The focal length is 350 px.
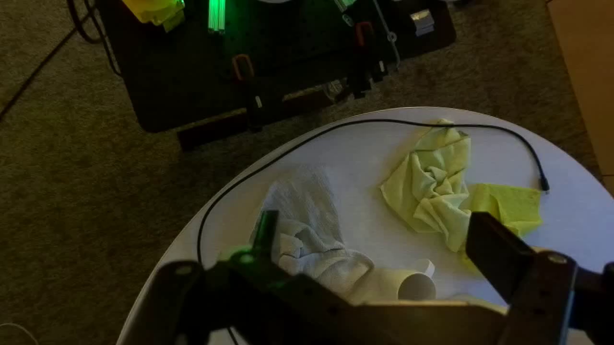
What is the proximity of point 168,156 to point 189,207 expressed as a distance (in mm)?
214

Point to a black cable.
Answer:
(383, 120)

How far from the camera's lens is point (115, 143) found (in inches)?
52.08

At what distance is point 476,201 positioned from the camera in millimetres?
784

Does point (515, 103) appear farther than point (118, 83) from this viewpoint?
Yes

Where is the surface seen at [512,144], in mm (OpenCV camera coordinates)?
(463, -68, 802)

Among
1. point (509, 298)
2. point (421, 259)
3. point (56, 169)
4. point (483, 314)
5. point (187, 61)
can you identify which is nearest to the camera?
point (483, 314)

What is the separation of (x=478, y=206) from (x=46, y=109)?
1454mm

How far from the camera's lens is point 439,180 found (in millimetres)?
739

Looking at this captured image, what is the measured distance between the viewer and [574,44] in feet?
5.26

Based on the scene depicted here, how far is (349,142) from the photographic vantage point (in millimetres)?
736

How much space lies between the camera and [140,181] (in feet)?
4.38

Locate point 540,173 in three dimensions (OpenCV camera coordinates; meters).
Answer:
(0.539, -0.002, 0.816)

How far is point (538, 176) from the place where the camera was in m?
0.82

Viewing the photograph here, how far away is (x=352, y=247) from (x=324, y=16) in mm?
449

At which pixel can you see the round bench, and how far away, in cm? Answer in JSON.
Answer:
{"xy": [361, 167], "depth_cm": 74.0}

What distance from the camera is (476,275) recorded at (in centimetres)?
78.9

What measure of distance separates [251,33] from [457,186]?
0.50m

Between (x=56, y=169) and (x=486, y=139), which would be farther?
(x=56, y=169)
